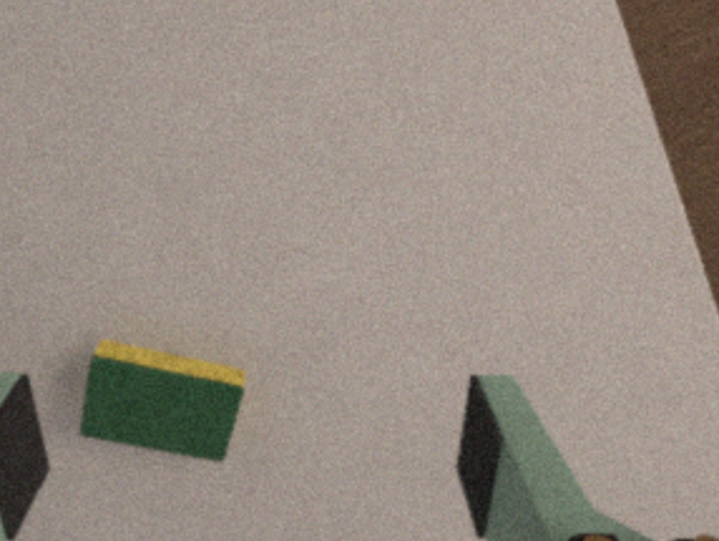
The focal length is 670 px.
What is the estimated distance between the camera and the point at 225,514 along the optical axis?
0.460m

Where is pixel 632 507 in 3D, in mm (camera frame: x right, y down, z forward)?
(205, 179, 497)

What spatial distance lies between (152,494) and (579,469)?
0.305m

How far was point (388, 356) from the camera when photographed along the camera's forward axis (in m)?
0.418

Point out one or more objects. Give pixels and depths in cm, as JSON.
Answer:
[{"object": "sponge", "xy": [162, 401], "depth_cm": 38.5}]

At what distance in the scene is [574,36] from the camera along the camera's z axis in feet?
1.148

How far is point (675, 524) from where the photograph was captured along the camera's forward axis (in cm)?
51.0

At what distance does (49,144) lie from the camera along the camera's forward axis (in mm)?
342

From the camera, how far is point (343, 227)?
37.9 cm

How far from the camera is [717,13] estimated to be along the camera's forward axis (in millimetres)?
1089

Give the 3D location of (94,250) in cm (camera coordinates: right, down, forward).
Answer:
(-14.9, -1.0, 36.8)

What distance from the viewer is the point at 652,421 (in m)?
0.462
